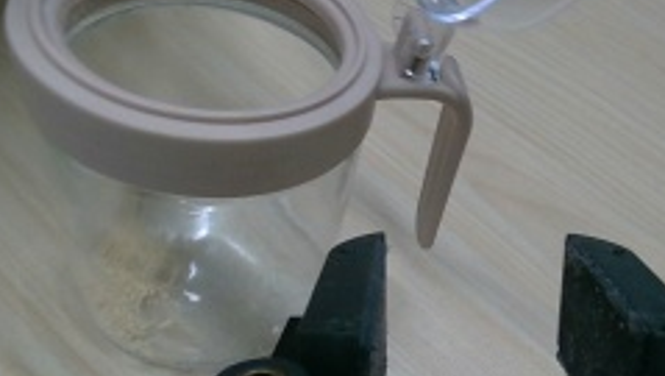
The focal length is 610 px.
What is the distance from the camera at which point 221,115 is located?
0.121 metres

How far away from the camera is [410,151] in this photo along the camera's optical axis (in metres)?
0.273

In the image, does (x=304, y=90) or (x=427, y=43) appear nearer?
(x=427, y=43)

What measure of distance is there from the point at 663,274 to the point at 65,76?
0.235m

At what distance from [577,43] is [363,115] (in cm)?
29.1

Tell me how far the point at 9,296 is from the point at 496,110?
0.741 feet

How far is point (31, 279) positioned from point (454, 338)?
5.40 inches

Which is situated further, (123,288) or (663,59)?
(663,59)

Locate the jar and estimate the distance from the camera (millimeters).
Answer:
[201, 174], 124 millimeters

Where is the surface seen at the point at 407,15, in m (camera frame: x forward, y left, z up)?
(0.146, -0.018, 0.041)

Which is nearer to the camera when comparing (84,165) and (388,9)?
(84,165)

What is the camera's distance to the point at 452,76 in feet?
0.508

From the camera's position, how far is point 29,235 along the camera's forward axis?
0.211 m

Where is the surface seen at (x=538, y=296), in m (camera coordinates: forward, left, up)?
(0.225, -0.080, -0.042)

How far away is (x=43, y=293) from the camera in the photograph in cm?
19.6

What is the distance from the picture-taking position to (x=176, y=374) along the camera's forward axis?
0.598ft

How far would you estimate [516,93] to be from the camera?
32.3 cm

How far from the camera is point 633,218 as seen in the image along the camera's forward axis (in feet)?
0.876
